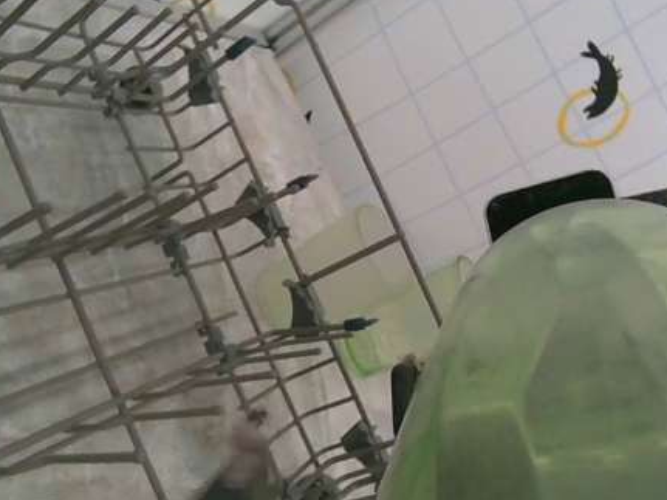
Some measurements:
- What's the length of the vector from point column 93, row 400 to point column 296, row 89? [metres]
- 0.590 meters or so.
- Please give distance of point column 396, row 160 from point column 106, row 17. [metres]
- Best guess: 0.405 meters.
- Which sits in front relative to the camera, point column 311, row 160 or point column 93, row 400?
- Point column 93, row 400 is nearer.
